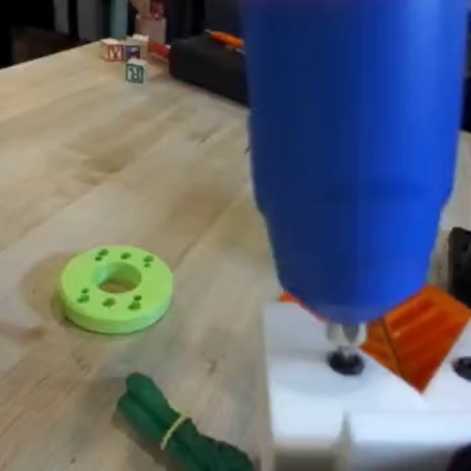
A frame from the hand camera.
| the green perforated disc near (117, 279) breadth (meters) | 0.09 |
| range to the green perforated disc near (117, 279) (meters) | 0.41 |
